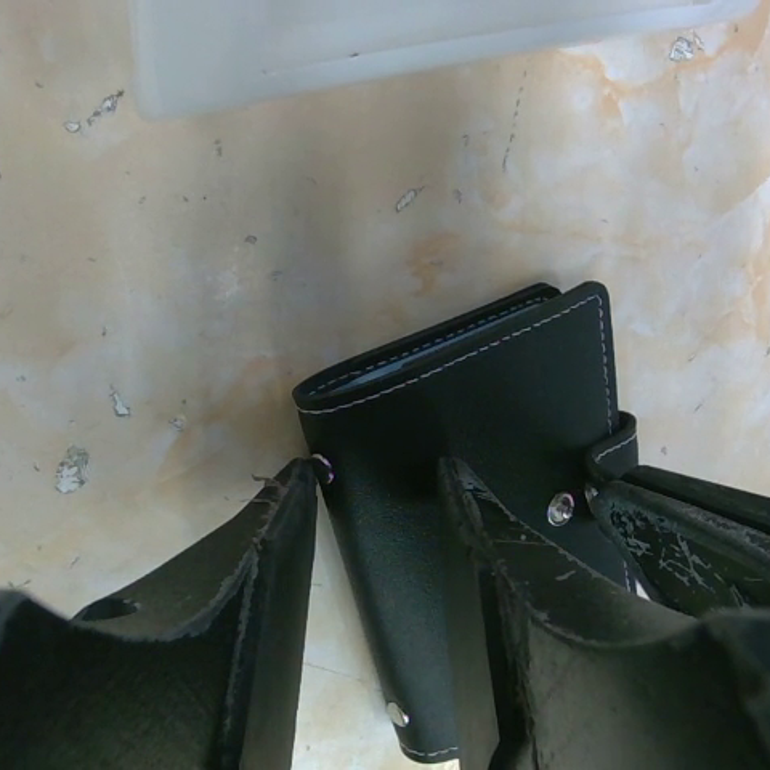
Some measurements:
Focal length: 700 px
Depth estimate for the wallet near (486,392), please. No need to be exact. The wallet near (486,392) sits about 151mm away.
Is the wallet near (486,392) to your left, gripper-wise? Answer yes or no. no
